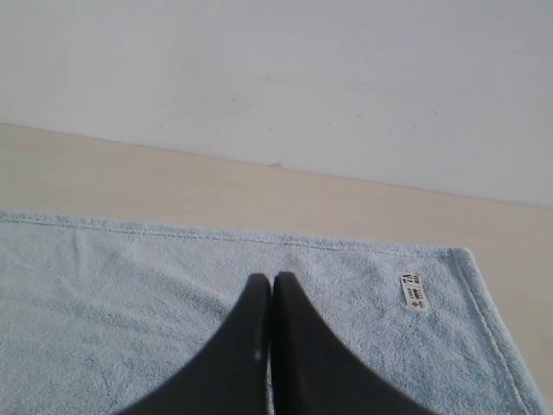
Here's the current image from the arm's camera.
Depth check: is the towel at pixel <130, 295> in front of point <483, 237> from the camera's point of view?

yes

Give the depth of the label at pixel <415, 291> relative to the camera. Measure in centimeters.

44.7

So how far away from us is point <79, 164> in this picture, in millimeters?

723

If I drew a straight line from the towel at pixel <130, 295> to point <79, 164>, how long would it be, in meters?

0.378

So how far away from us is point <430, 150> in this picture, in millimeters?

646

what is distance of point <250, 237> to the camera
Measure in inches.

20.9

